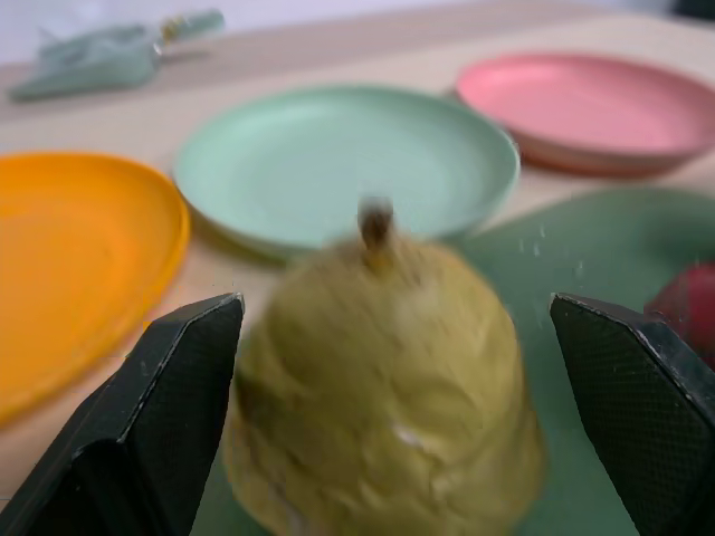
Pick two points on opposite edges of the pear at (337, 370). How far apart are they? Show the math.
Actual span ≈ 5.6 cm
Opposite edges: (236, 370), (523, 370)
Apparent span = 523 - 236 = 287 px
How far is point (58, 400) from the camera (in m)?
0.154
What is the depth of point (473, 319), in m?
0.077
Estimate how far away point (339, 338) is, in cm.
7.3
